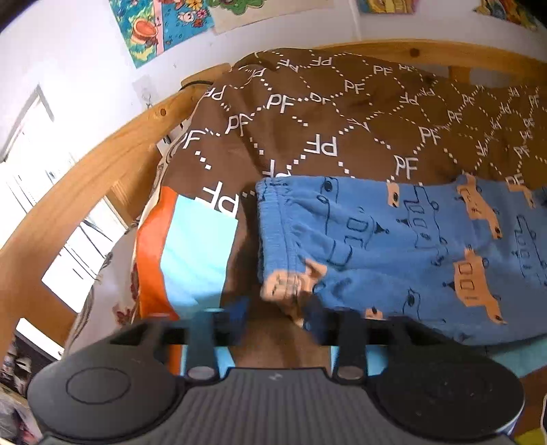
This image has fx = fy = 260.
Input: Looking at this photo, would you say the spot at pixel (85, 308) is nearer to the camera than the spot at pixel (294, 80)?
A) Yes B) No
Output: A
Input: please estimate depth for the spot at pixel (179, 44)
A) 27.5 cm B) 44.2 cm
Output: B
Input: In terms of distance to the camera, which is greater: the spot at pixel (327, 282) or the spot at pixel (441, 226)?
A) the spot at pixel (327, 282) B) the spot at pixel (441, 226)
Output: B
